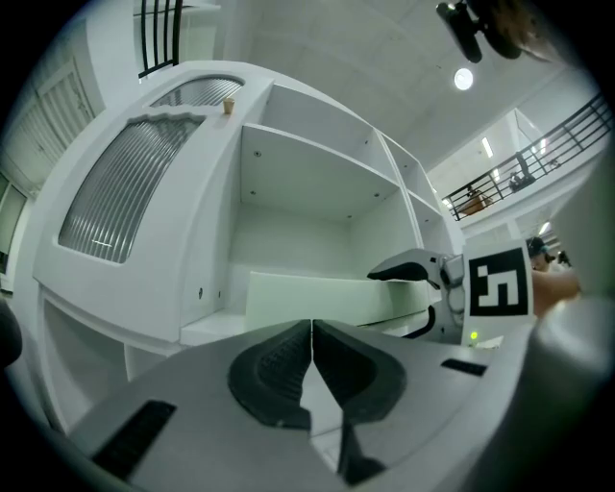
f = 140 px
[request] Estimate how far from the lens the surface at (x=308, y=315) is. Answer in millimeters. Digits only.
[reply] 139
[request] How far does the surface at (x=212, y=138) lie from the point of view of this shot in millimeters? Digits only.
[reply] 150
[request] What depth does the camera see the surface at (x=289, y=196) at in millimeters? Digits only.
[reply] 385
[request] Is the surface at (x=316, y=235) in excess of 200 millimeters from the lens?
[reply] yes
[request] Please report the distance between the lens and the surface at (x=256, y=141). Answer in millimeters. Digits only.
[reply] 228
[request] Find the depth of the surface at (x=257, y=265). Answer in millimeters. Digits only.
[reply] 365
